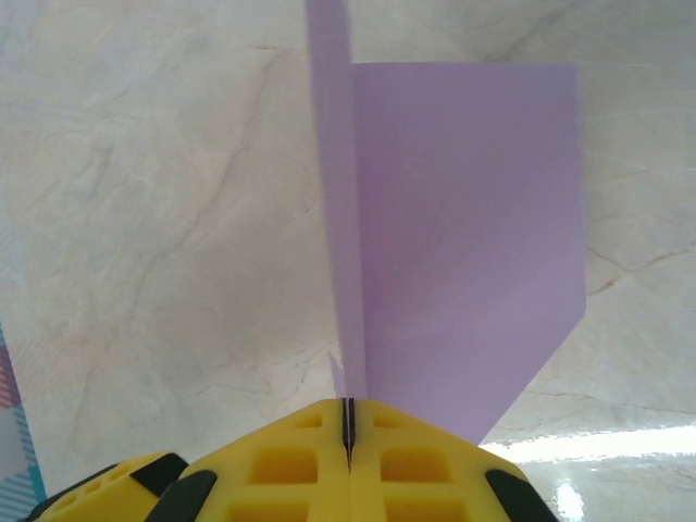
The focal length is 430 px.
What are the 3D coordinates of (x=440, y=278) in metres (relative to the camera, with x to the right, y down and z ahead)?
(0.056, 0.009, 0.244)

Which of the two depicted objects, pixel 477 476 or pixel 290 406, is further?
pixel 290 406

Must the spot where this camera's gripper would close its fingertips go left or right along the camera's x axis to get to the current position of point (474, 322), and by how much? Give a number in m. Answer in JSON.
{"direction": "right", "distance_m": 0.072}

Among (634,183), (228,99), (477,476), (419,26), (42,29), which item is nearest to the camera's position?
(477,476)

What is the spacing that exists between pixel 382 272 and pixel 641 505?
173 mm

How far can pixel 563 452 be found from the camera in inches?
8.65

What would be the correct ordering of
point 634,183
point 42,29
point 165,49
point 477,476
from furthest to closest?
point 42,29
point 165,49
point 634,183
point 477,476

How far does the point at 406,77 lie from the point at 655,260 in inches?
6.14

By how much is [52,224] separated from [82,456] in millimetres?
261

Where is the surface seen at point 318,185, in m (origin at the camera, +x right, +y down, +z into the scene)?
(-0.016, -0.050, 0.279)

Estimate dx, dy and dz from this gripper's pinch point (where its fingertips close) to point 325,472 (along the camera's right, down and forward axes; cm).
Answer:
(-0.4, -0.4, -2.9)

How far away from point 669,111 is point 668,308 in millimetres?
86

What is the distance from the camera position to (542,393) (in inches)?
8.74

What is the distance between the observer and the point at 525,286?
22.2 cm

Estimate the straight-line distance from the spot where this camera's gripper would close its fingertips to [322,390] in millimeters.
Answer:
209

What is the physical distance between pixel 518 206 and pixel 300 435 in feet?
0.605

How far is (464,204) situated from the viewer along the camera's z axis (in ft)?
0.763

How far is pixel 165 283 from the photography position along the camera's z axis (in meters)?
0.368

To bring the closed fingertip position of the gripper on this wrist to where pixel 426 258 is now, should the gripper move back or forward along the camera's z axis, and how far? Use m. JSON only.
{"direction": "forward", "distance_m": 0.154}

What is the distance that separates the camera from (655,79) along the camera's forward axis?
0.604ft

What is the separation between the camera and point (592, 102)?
0.646 ft

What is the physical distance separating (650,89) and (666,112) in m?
0.012

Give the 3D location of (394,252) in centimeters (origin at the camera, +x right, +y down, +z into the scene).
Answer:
(3.1, -0.6, 25.7)

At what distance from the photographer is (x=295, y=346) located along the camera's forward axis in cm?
30.3

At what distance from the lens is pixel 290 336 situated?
0.304m

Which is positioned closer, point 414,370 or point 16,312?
point 414,370
